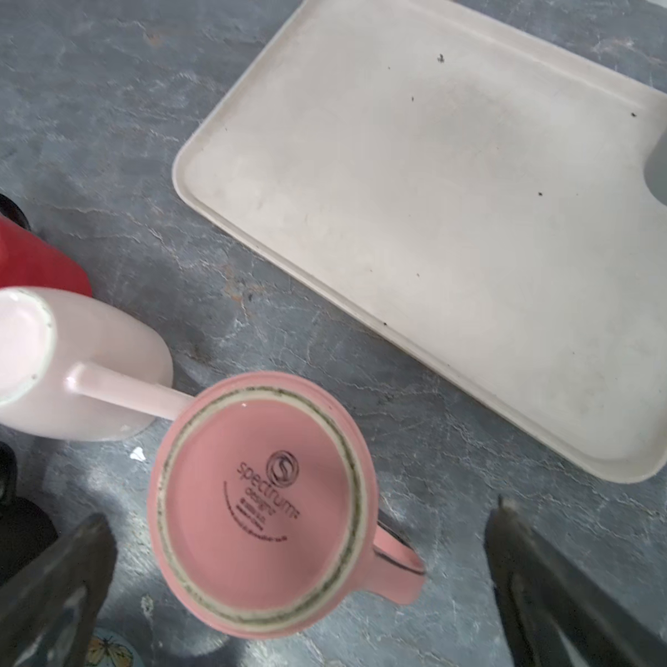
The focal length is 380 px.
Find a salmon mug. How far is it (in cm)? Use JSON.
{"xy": [270, 538], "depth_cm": 13.3}
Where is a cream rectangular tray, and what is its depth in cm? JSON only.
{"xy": [419, 154], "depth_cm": 29.9}
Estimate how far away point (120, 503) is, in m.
0.25
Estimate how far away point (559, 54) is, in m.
0.31
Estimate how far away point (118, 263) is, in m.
0.29
